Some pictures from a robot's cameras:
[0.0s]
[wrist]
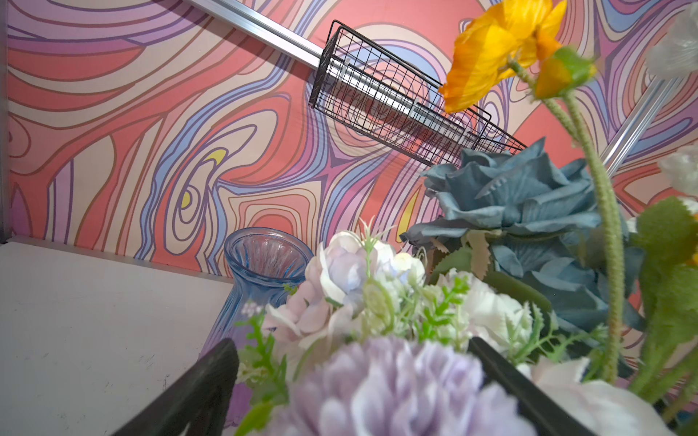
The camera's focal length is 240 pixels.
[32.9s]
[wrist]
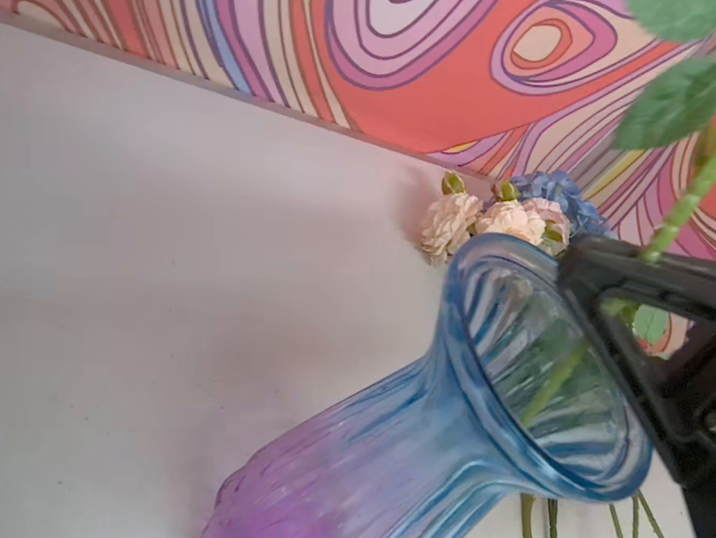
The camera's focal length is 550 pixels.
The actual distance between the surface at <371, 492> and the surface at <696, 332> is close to 136 millimeters.
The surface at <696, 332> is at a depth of 171 millimeters.
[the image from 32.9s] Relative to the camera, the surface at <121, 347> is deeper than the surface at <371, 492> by 136 millimeters.
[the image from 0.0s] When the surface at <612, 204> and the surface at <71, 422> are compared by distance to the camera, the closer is the surface at <612, 204>.
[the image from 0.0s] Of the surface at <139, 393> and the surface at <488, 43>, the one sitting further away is the surface at <139, 393>.
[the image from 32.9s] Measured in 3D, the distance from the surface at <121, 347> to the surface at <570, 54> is 599 millimeters.
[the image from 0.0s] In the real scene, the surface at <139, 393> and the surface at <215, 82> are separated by 448 millimeters, point to point.
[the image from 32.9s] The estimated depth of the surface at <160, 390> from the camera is 349 millimeters.
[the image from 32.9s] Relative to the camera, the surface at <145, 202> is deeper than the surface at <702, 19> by 307 millimeters.
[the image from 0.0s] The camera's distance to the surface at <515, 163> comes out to 120 millimeters.
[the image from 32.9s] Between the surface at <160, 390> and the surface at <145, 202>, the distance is 136 millimeters.
